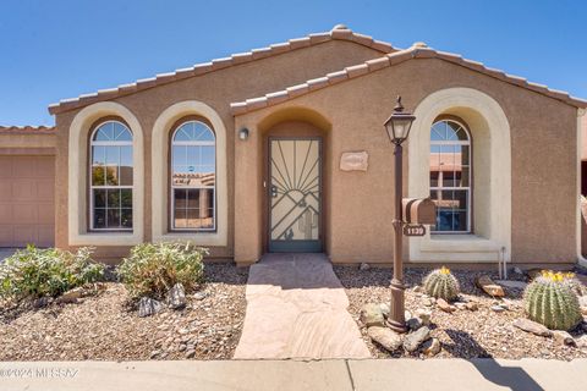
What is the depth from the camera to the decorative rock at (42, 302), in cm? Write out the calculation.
Edges: (33, 304), (53, 299)
True size across the line of sight: about 31.5 cm
Size in the image = sqrt((53 - 33)^2 + (304 - 299)^2) = 21 px
Focal length: about 290 px
Distance from the camera = focal length * true size / size in the image = 290 * 31.5 / 21 = 435.0 cm
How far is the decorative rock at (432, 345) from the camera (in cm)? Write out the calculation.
Edges: (423, 354), (440, 341)
True size across the line of sight: about 25.2 cm
Size in the image = sqrt((440 - 423)^2 + (354 - 341)^2) = 21 px
Distance from the camera = focal length * true size / size in the image = 290 * 25.2 / 21 = 348.0 cm
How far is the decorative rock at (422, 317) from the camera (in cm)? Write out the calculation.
Edges: (425, 308), (425, 325)
True size across the line of sight: about 22.6 cm
Size in the image = 325 - 308 = 17 px
Distance from the camera = focal length * true size / size in the image = 290 * 22.6 / 17 = 385.5 cm
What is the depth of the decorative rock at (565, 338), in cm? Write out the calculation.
Edges: (552, 331), (575, 344)
True size across the line of sight: about 34.6 cm
Size in the image = sqrt((575 - 552)^2 + (344 - 331)^2) = 26 px
Distance from the camera = focal length * true size / size in the image = 290 * 34.6 / 26 = 385.9 cm
